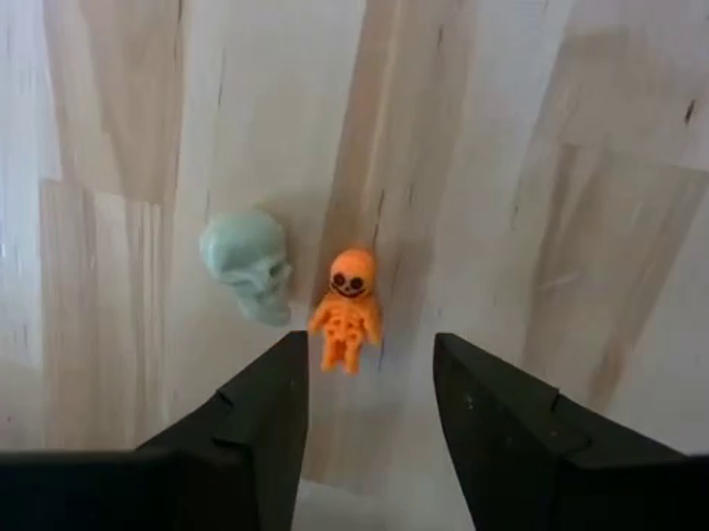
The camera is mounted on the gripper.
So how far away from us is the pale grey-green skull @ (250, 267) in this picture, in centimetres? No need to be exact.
13 centimeters.
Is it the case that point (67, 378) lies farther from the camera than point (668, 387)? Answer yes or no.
Yes.
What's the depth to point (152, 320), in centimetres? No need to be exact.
15 centimeters.
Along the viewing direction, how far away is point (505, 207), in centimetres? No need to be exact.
12 centimeters.
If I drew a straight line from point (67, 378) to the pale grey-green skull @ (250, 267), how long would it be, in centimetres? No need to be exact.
9 centimeters.
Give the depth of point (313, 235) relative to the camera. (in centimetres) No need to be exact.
13 centimeters.
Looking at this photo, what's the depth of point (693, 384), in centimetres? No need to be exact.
13 centimeters.
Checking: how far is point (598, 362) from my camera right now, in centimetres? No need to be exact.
13 centimeters.
